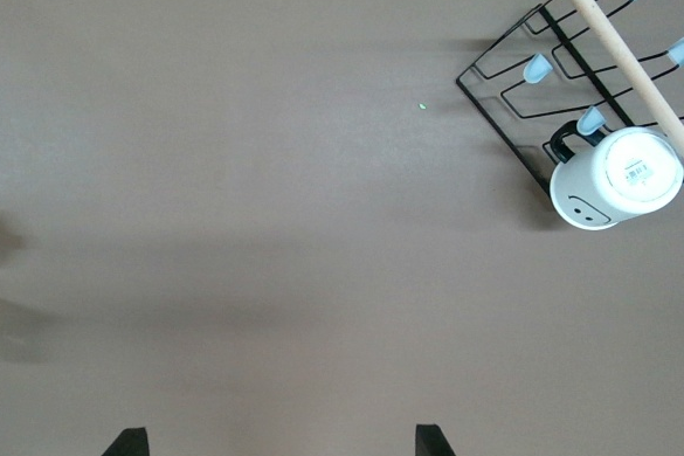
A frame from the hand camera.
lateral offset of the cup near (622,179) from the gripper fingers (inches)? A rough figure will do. right: 12
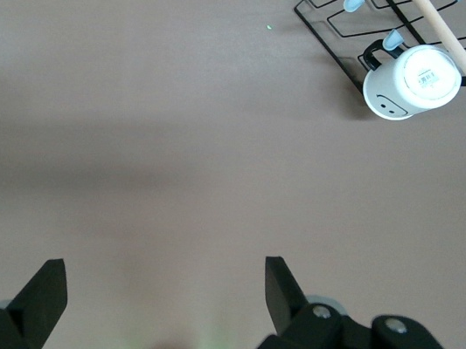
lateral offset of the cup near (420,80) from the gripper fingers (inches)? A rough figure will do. right: 13
